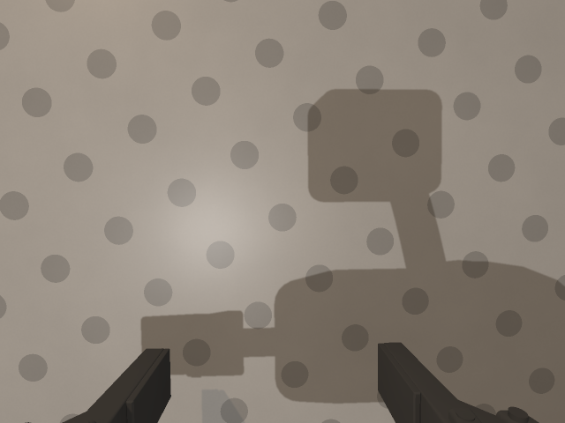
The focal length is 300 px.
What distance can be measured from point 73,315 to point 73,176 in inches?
2.69

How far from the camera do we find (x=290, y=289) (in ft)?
0.49

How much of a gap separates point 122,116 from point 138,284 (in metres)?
0.08

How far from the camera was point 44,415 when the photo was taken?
14.9 centimetres

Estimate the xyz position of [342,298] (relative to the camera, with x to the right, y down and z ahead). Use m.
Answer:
(0.030, 0.044, 0.151)

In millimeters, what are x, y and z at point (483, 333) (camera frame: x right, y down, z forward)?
(104, 63, 154)

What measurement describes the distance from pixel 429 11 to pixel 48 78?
0.613 ft

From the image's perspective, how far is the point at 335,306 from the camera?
5.96 inches

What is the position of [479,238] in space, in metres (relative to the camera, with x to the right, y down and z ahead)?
(0.100, 0.014, 0.152)

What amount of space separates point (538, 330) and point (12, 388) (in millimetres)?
267

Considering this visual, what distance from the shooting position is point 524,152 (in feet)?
0.50

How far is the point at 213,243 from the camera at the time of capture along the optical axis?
0.15 m

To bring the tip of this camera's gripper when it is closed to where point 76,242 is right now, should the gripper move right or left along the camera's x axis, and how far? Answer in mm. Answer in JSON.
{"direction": "left", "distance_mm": 97}

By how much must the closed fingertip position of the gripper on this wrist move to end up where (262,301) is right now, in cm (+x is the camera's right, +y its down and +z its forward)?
(-0.7, -2.4, 1.9)

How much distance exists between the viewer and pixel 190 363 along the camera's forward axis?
15.0 cm

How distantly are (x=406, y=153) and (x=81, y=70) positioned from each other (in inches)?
6.39

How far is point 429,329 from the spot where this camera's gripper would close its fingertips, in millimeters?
82

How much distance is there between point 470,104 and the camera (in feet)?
0.49

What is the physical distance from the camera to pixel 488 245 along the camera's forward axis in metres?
0.15

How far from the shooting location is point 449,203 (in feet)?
0.50

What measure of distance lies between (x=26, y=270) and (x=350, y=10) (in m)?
0.20
